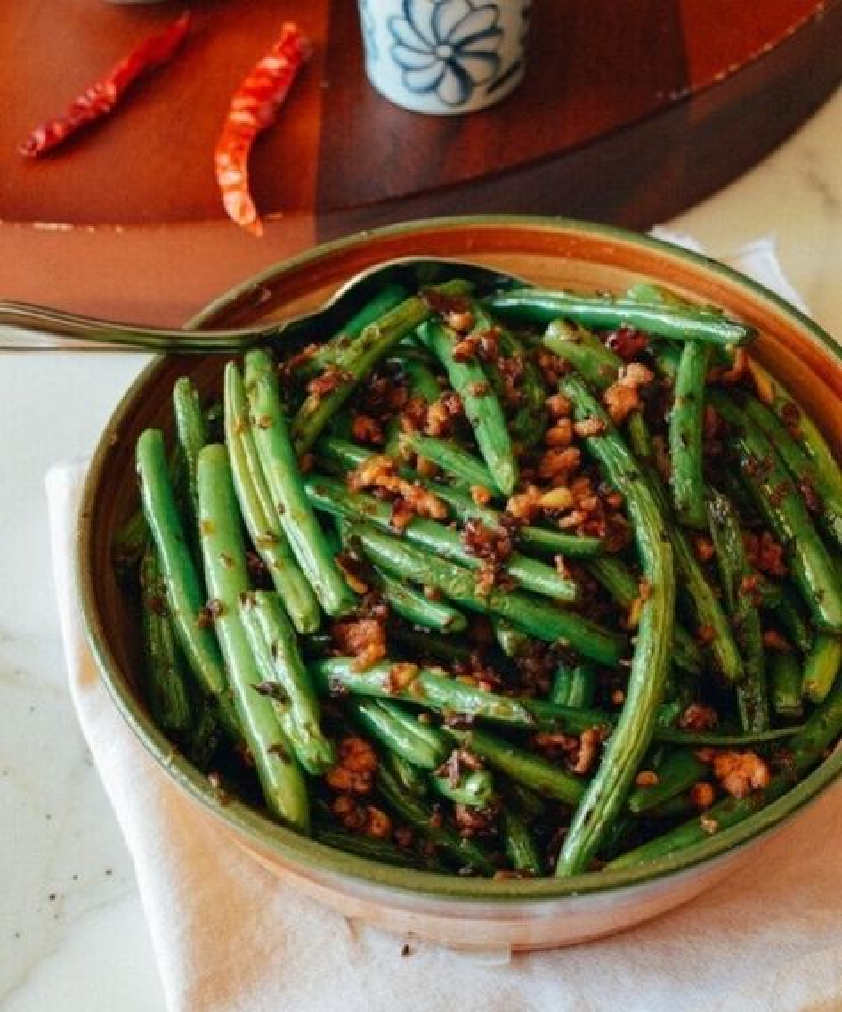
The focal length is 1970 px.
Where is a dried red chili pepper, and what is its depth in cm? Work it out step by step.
Location: (255, 122)
Edges: (228, 216), (289, 22)
Apparent size = sqrt((289 - 228)**2 + (216 - 22)**2) = 203 px
True size ~ 5.6 cm
Distance from the camera = focal length * true size / apparent size = 1970 * 5.6 / 203 = 54.3 cm
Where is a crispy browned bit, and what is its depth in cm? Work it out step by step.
Location: (396, 490)
Edges: (358, 467), (445, 519)
Apparent size = sqrt((445 - 358)**2 + (519 - 467)**2) = 101 px
True size ~ 2.0 cm
Distance from the camera = focal length * true size / apparent size = 1970 * 2.0 / 101 = 39.0 cm
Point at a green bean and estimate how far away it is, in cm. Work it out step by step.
Location: (645, 644)
Edges: (581, 380), (584, 868)
Apparent size = sqrt((584 - 581)**2 + (868 - 380)**2) = 488 px
True size ~ 9.3 cm
Distance from the camera = focal length * true size / apparent size = 1970 * 9.3 / 488 = 37.5 cm
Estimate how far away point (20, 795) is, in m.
0.438
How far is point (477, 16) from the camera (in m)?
0.516
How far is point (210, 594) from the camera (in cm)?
39.5
